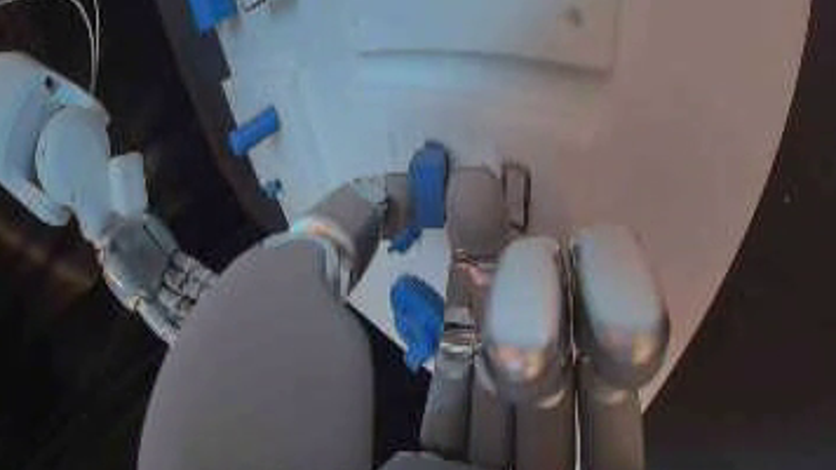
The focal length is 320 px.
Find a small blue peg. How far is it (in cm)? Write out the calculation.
Position in the image: (419, 323)
Edge pixels: (416, 276), (416, 370)
Size in pixels = 370 - 276 = 94 px
Real size ≈ 6.5 cm
Distance from the camera = focal length · real size / size in pixels = 320 · 6.5 / 94 = 22.1 cm
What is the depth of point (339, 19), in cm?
13.0
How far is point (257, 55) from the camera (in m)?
0.206
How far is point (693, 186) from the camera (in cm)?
7.0
